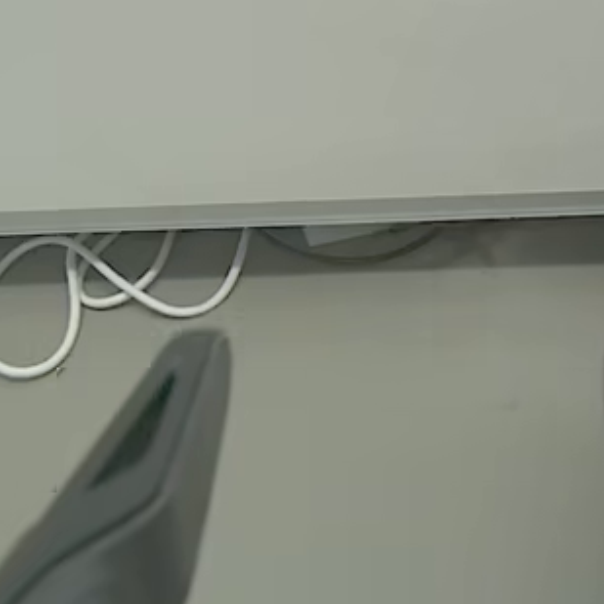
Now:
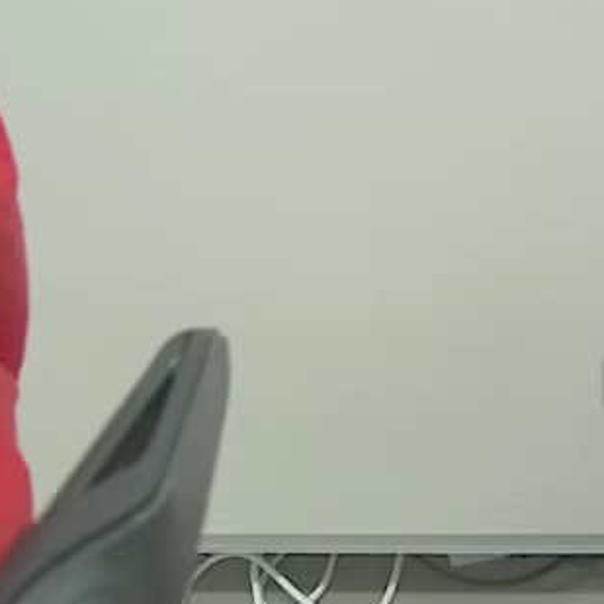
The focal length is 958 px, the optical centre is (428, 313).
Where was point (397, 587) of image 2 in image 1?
[243, 268]
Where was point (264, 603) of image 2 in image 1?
[82, 293]
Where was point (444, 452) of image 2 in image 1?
[279, 93]
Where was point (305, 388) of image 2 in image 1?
[89, 7]
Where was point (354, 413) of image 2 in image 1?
[158, 42]
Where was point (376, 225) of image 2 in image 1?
out of view
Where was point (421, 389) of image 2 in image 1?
[241, 6]
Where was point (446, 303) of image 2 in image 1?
out of view
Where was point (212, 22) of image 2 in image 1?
out of view
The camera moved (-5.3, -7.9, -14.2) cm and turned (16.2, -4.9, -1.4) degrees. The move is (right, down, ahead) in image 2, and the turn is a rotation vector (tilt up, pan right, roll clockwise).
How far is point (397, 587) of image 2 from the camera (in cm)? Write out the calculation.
In image 1: (243, 268)
Lens distortion: small
With the camera's turn undone = (243, 268) rotated by (-16.2, 4.9, 1.4) degrees = (321, 538)
Shift in x = 321 - 397 = -76 px
Pixels from centre = 321 - 428 = -107 px
Depth = (focal length * move right - pixels from centre * move ahead) / shift = (958 * (-5.3) - (-107) * (-14.2)) / (-76) = (-5077.4 - 1519.4) / (-76) = -6596.8 / (-76) = 86.8 cm
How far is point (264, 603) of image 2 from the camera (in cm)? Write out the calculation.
In image 1: (82, 293)
Lens distortion: small
With the camera's turn undone = (82, 293) rotated by (-16.2, 4.9, 1.4) degrees = (160, 559)
Shift in x = 160 - 264 = -104 px
Pixels from centre = 160 - 428 = -268 px
Depth = (focal length * move right - pixels from centre * move ahead) / shift = (958 * (-5.3) - (-268) * (-14.2)) / (-104) = (-5077.4 - 3805.6) / (-104) = -8883 / (-104) = 85.4 cm
